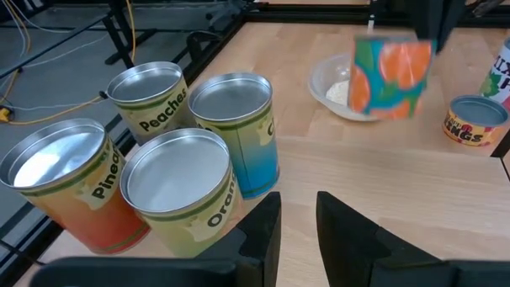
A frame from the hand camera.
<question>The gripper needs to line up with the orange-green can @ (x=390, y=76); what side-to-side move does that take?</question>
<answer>right by 3.0 inches</answer>
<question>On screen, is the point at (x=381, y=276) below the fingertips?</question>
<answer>yes</answer>
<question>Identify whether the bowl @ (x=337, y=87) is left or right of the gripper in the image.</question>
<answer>right</answer>
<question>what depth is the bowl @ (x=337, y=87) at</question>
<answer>~17.3 inches</answer>
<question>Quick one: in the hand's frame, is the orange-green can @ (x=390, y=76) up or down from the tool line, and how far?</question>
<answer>up by 1.6 inches</answer>
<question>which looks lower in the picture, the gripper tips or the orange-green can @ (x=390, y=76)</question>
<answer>the gripper tips</answer>
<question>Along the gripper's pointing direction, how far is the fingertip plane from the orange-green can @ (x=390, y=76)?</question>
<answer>~4.4 inches</answer>
